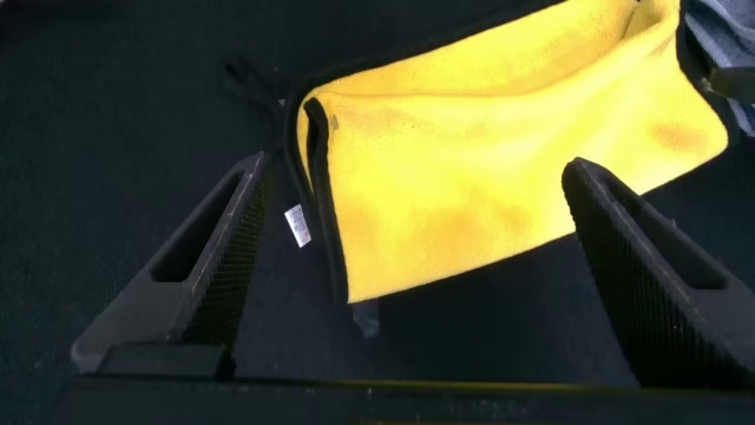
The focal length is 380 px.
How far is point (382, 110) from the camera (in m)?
0.22
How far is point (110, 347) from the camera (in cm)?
6.6
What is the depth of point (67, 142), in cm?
22.3
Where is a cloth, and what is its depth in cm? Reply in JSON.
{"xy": [722, 34], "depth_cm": 25.9}
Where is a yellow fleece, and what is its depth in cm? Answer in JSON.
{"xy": [463, 123], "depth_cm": 22.5}
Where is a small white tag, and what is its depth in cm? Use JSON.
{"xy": [295, 214], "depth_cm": 24.0}
